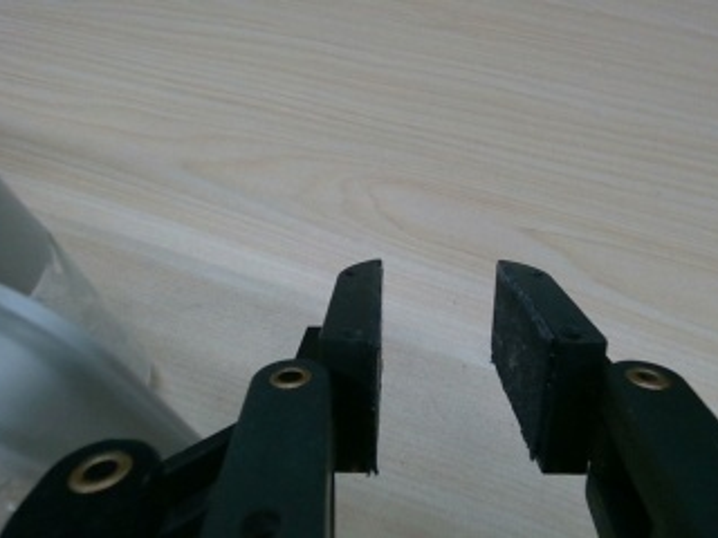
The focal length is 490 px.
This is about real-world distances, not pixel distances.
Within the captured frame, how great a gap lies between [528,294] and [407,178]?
0.487 ft

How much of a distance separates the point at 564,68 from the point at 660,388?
26.9 centimetres

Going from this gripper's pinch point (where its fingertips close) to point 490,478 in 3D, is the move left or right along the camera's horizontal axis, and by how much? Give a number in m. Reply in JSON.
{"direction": "right", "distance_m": 0.023}

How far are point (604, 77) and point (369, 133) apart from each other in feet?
0.489

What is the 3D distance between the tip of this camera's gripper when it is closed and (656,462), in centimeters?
6.3

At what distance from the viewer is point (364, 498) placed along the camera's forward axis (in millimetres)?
145

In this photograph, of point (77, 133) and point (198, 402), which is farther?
point (77, 133)

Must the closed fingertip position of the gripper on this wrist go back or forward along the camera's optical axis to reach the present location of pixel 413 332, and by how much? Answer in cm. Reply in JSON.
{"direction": "forward", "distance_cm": 6.7}

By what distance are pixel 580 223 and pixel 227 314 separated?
0.500 ft

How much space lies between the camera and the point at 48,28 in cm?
31.2

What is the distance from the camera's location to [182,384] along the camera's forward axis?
0.554 ft

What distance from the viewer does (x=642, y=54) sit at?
29.1 cm

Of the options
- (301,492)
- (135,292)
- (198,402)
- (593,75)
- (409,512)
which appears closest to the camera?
(301,492)

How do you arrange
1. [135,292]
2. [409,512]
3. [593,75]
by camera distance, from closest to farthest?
1. [409,512]
2. [135,292]
3. [593,75]

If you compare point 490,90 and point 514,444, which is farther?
point 490,90

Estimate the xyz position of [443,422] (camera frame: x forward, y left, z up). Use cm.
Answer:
(15.8, -2.8, -5.0)

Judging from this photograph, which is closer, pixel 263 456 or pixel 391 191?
pixel 263 456

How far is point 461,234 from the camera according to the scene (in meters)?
0.206

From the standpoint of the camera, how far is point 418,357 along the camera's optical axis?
0.172 metres

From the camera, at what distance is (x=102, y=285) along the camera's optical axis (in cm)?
19.4

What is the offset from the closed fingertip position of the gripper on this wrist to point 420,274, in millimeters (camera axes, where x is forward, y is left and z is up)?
(82, -7, 4)

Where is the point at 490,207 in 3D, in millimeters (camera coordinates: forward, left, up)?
(215, -59, 28)

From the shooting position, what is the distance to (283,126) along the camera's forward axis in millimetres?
251

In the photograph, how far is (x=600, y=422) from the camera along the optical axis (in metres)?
0.071

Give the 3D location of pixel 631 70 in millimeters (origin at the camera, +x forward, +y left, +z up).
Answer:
(280, -164, 120)

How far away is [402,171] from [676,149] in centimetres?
14.3

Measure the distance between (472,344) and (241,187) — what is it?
4.91 inches
